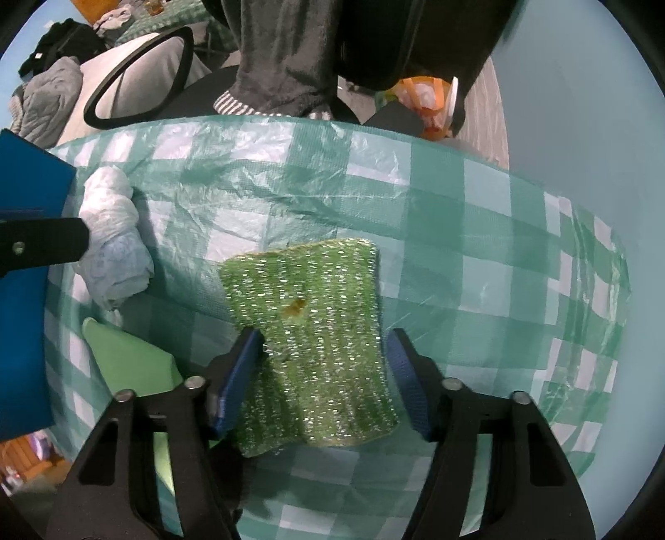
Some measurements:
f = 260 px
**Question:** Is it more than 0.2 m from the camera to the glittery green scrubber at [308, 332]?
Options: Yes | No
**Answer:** No

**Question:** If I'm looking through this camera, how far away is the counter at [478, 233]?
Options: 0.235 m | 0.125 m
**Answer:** 0.125 m

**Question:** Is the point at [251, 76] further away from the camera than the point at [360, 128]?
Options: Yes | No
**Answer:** Yes

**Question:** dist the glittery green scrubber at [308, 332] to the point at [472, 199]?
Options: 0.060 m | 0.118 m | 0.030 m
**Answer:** 0.118 m

